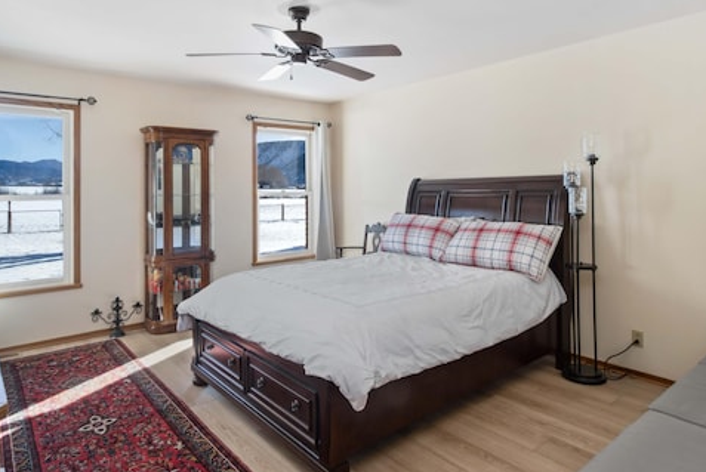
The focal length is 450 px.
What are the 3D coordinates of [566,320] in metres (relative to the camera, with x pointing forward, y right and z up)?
(3.44, 1.62, -0.63)

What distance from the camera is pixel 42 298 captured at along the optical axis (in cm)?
409

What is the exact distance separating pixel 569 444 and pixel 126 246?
13.3 ft

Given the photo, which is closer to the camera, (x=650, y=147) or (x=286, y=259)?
(x=650, y=147)

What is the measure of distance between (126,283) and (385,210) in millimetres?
2805

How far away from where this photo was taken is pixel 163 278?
4421mm

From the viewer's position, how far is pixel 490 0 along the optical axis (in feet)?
8.70

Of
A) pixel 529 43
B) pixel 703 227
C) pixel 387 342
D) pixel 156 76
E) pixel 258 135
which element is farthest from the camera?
pixel 258 135

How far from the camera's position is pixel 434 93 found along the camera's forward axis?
180 inches

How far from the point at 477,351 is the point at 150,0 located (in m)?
2.86

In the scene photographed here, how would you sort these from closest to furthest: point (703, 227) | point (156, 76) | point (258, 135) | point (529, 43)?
point (703, 227)
point (529, 43)
point (156, 76)
point (258, 135)

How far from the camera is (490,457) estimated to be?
2.34 metres

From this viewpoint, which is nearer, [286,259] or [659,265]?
[659,265]

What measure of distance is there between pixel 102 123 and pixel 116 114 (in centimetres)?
15

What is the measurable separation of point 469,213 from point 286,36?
237 centimetres

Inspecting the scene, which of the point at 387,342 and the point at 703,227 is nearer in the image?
the point at 387,342

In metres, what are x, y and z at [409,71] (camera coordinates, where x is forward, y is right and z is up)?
(4.27, 0.55, 1.59)

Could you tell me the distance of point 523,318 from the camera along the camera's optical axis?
9.79 feet

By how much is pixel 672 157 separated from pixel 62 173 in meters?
4.99

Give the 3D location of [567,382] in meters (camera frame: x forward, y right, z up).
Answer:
(3.23, 1.52, -1.03)

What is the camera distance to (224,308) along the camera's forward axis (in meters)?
2.81

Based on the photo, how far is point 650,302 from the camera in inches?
126

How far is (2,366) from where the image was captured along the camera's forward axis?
11.8 ft
